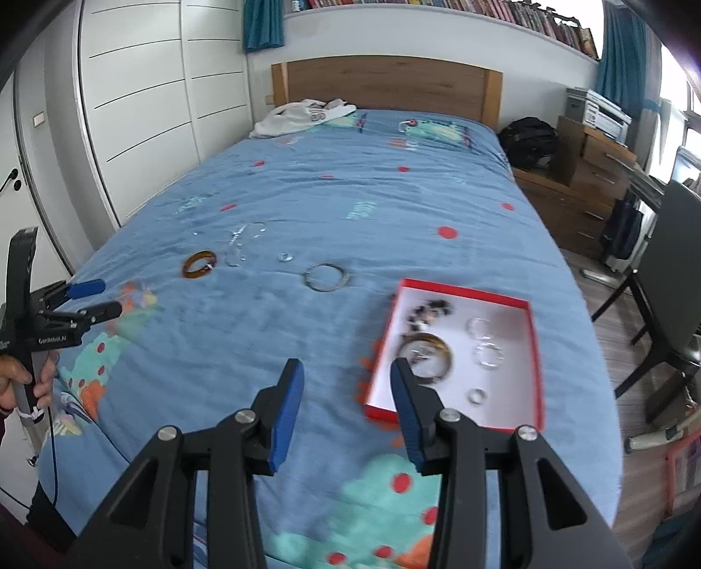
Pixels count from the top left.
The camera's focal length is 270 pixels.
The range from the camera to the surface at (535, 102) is 107 cm.
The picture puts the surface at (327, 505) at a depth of 21 cm.
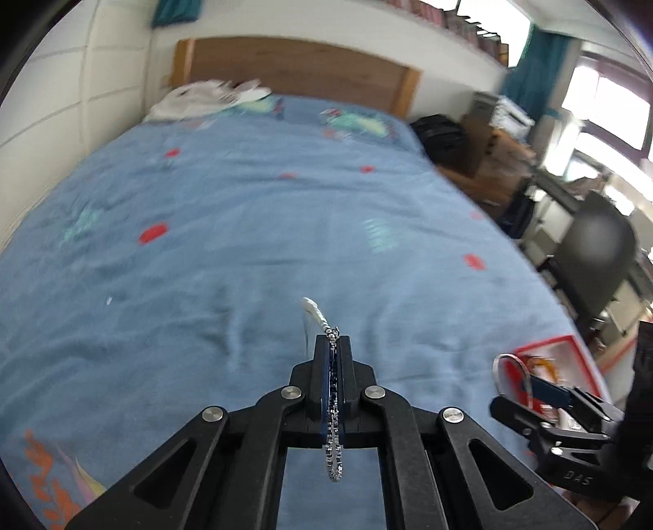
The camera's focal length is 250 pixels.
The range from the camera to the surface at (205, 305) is 24 cm.
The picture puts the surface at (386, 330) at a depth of 27 cm.
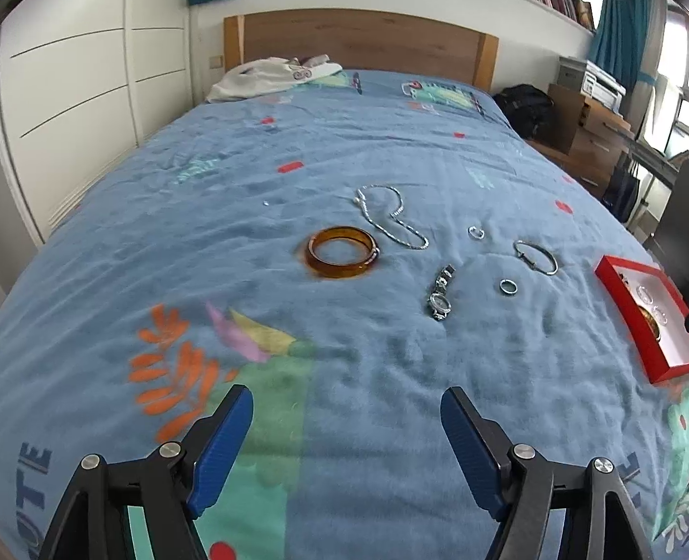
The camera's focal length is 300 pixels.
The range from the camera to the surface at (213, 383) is 21 cm.
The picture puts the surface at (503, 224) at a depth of 40 cm.
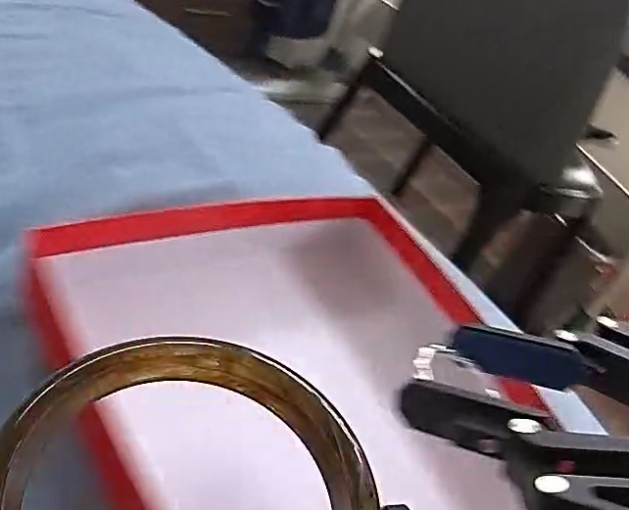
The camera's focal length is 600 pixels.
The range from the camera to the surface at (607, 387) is 21 cm.
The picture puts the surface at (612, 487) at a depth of 14 cm.
